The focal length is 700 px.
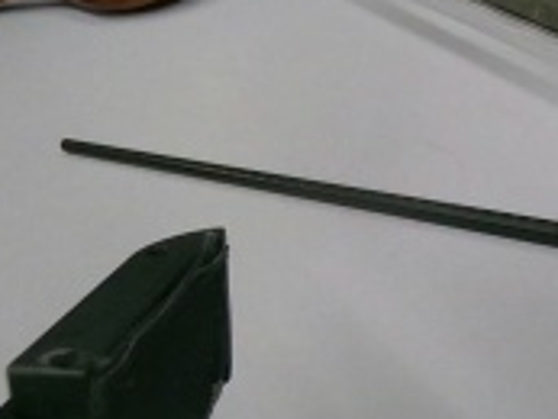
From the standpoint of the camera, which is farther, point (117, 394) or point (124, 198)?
point (124, 198)

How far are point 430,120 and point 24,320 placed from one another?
5.46 inches

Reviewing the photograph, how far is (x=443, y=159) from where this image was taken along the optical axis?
0.714ft

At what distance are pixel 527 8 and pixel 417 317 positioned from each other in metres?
0.14

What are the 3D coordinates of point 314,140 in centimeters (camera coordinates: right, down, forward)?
(1.3, -2.4, 24.2)

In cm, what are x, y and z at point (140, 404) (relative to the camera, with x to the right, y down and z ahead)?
(-1.3, 2.0, 7.4)

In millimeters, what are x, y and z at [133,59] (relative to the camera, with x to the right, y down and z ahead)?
(-59, -63, 312)

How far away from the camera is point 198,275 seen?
0.09 m

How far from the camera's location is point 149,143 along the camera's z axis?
10.45 inches

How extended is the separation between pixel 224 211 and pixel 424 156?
6.6 centimetres

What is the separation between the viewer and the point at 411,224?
202mm

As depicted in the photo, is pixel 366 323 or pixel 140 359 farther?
pixel 366 323

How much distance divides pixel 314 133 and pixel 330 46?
0.05m

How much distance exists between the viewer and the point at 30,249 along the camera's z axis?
9.47 inches

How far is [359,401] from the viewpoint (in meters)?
0.17

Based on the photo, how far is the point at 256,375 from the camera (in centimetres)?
18.1

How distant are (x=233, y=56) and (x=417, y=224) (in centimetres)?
12.8

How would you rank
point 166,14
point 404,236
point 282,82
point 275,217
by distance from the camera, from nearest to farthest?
point 404,236
point 275,217
point 282,82
point 166,14

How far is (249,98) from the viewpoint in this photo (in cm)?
27.0

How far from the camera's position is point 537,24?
25.5 centimetres

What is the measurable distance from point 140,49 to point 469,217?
7.06 inches

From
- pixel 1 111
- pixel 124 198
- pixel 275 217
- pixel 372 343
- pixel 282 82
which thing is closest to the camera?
pixel 372 343

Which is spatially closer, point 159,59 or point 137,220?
point 137,220
